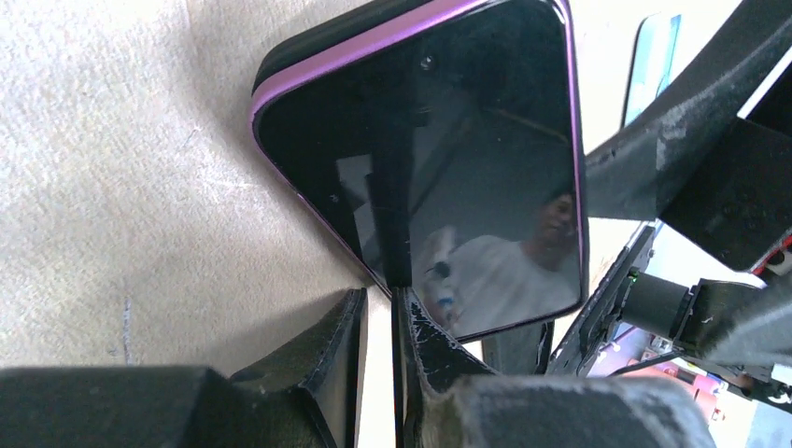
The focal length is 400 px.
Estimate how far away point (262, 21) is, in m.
0.10
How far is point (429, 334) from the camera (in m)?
0.10
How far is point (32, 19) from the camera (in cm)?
7.0
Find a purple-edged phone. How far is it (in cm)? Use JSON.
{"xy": [417, 116], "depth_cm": 9.9}
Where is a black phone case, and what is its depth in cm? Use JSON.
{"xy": [304, 46], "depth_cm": 9.4}
